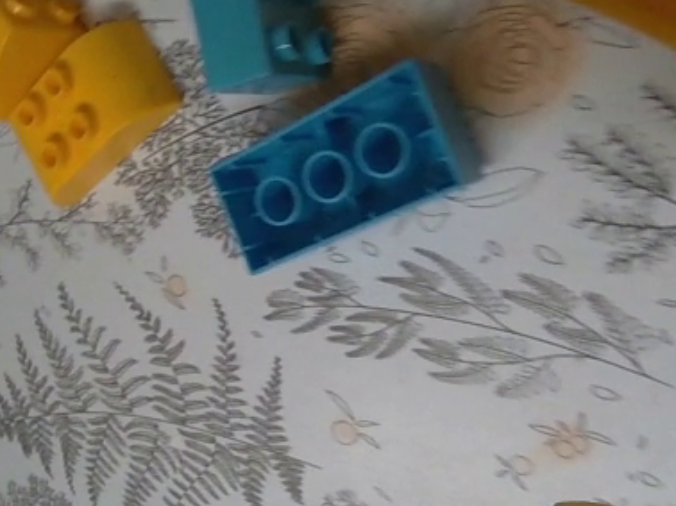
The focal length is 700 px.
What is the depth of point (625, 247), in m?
0.163
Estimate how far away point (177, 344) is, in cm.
24.1
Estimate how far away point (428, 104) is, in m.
0.156
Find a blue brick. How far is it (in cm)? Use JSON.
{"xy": [388, 147], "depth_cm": 17.1}
